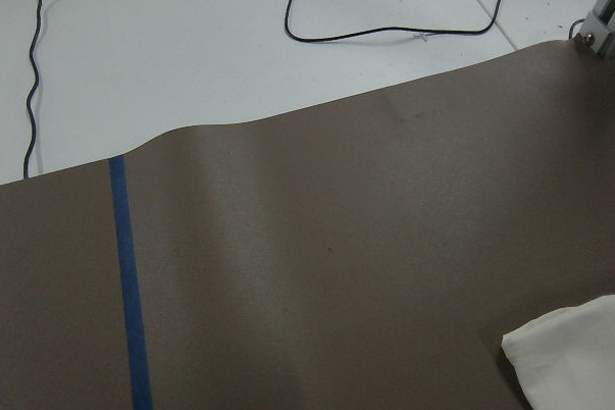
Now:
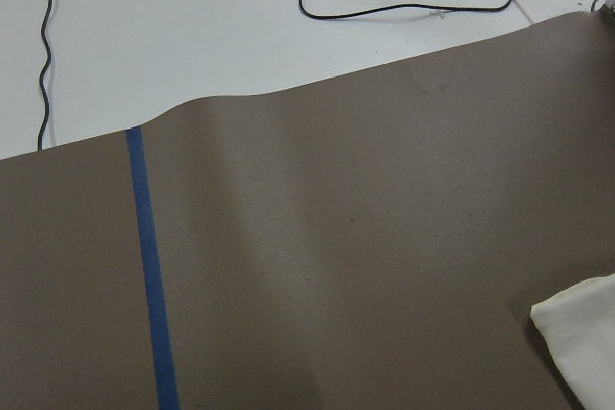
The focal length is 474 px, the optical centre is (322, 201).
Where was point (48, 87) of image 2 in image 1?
[35, 110]
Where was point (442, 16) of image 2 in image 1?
[425, 39]
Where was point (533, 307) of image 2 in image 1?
[504, 337]
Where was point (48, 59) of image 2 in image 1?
[36, 82]
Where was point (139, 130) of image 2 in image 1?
[122, 159]
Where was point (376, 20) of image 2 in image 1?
[361, 43]
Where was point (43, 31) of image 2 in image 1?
[31, 53]
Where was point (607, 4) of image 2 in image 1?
[581, 33]
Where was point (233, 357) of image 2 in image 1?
[210, 388]
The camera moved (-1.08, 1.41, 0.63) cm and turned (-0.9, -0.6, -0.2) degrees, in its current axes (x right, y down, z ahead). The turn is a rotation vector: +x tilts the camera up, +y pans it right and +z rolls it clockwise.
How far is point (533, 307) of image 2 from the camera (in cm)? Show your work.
Match in image 1: (504, 337)
Lens distortion: small
With the camera's turn undone = (504, 337) rotated by (0.9, 0.6, 0.2) degrees = (508, 330)
Shift in x = 508 - 533 = -25 px
Pixels from centre = 508 - 322 = 186 px
Depth = (focal length * move right - pixels from centre * move ahead) / shift = (474 * (-1.08) - 186 * 0.63) / (-25) = (-511.92 - 117.18) / (-25) = -629.1 / (-25) = 25.2 cm
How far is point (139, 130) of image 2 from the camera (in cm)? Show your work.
Match in image 1: (122, 159)
Lens distortion: small
With the camera's turn undone = (122, 159) rotated by (0.9, 0.6, 0.2) degrees = (128, 151)
Shift in y = 151 - 130 = 21 px
Pixels from centre = 151 - 201 = -50 px
Depth = (focal length * move down - pixels from centre * move ahead) / shift = (474 * 1.41 - (-50) * 0.63) / 21 = (668.34 - (-31.5)) / 21 = 699.84 / 21 = 33.3 cm
